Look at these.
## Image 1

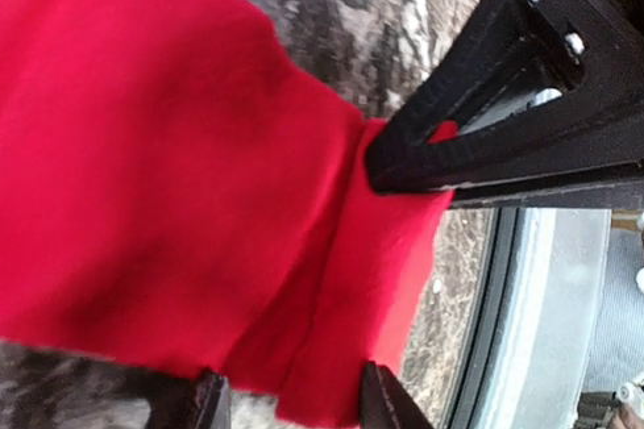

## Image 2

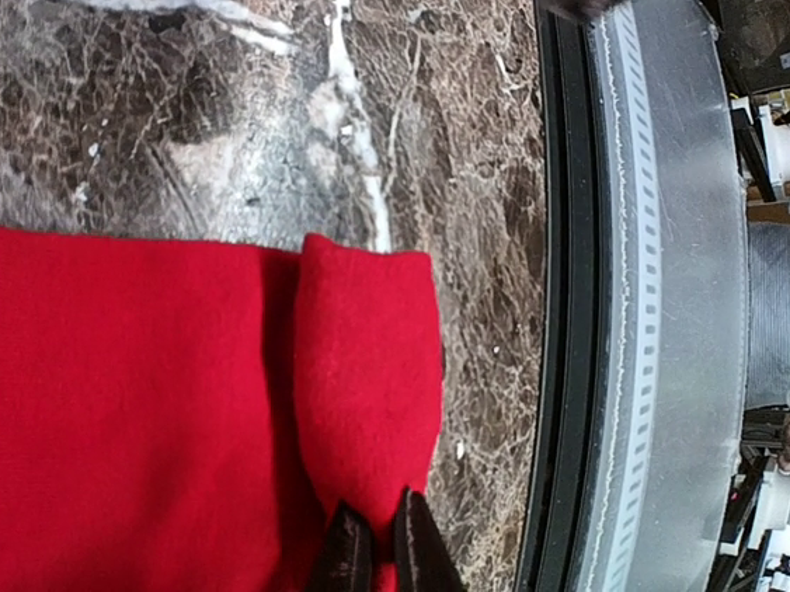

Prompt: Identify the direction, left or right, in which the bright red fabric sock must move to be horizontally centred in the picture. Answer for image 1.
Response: Right

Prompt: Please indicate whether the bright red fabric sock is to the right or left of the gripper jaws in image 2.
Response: Left

